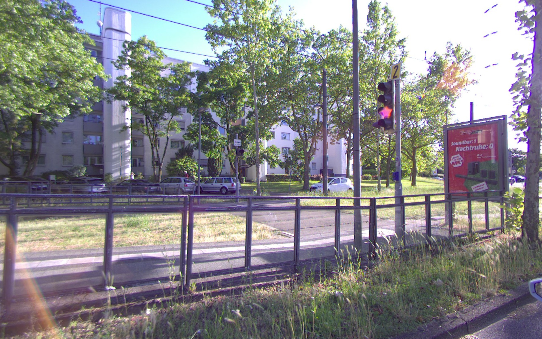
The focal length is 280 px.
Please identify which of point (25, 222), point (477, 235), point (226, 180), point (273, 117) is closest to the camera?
point (477, 235)

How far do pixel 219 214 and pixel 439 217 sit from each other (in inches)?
296

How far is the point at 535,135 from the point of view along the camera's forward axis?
5.27 m

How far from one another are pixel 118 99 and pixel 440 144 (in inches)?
1452

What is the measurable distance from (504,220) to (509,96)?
2.56m

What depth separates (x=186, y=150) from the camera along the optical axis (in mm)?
43297

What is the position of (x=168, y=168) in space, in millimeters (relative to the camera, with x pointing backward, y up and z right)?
(-38309, 450, -14355)

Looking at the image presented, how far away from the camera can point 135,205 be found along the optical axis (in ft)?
37.3

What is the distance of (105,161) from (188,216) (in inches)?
1217

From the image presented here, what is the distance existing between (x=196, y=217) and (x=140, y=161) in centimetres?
3533

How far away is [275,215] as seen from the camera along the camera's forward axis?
9.40m

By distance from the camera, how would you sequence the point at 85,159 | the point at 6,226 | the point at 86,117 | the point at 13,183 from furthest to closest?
the point at 85,159 → the point at 86,117 → the point at 13,183 → the point at 6,226

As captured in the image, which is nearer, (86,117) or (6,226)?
(6,226)

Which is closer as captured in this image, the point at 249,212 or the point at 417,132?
the point at 249,212

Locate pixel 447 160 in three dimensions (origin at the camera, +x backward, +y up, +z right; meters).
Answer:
(-7.61, 0.30, 4.77)

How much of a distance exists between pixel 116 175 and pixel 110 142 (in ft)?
12.9

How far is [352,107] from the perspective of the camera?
4392 millimetres

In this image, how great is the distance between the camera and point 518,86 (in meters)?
5.09

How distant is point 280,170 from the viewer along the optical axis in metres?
54.1

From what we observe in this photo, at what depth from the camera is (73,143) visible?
35.3 meters

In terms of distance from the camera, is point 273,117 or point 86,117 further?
point 86,117

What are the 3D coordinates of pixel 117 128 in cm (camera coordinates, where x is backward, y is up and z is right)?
(-3453, 511, -1932)

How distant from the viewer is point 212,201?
13884 mm
